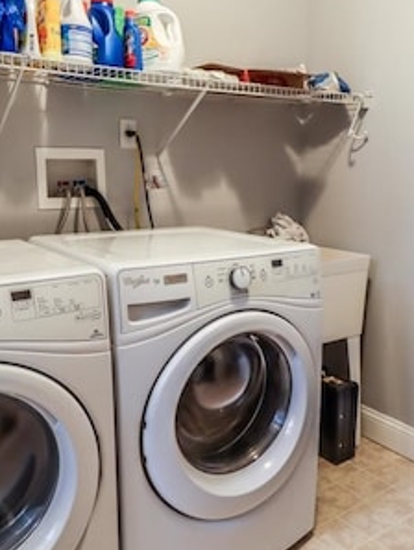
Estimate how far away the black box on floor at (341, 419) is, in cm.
201.8
